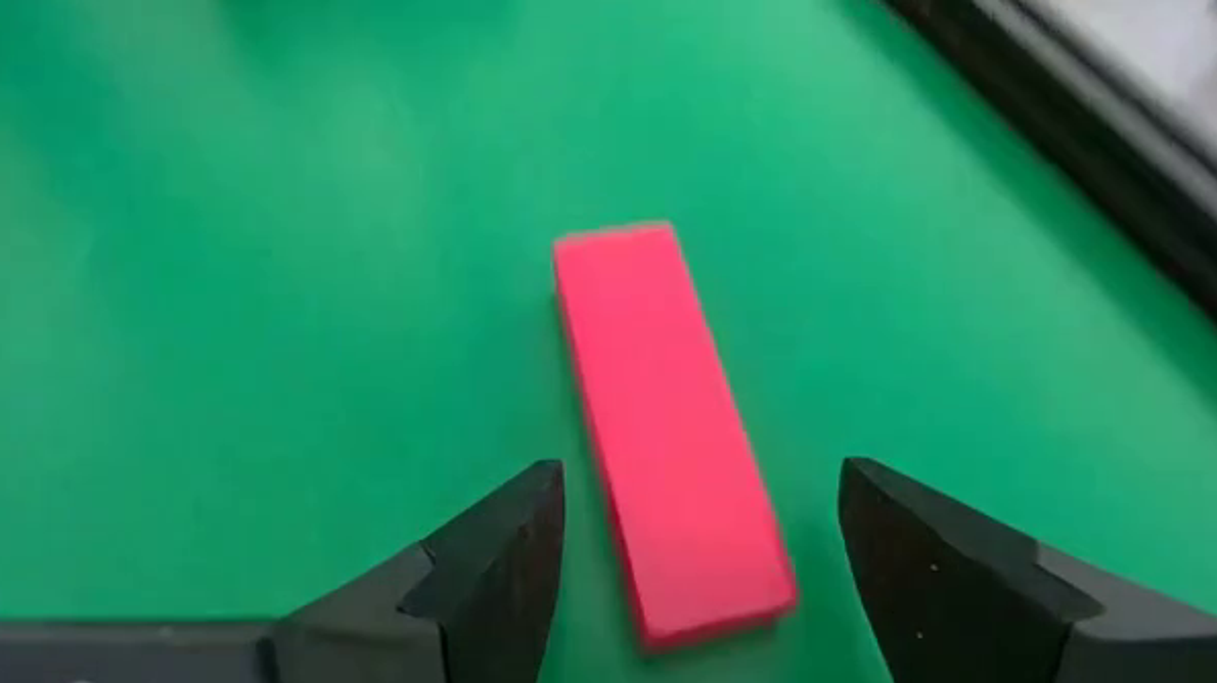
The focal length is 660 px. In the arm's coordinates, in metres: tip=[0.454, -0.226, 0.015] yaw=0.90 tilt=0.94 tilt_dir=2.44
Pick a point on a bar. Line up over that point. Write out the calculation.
Bar: at (669, 426)
Where the gripper would land: (697, 486)
Gap right in the picture ≈ -0.004 m
Gap up in the picture ≈ 0.010 m
Picture right, in the arm's axes = (cos(yaw), sin(yaw)) = (cos(0.90), sin(0.90)) = (0.622, 0.783)
Picture up, in the arm's axes = (-sin(yaw), cos(yaw)) = (-0.783, 0.622)
Move = gap right × picture right + gap up × picture up = -0.004 × (0.622, 0.783) + 0.010 × (-0.783, 0.622) = (-0.010, 0.003) m
Goal = tip + move = (0.454, -0.226) + (-0.010, 0.003) = (0.444, -0.223) m
Length of the move = √((-0.010)² + 0.003²) = 0.010 m
Lined up already (within 0.02 m)? 0.010 < 0.02, so yes
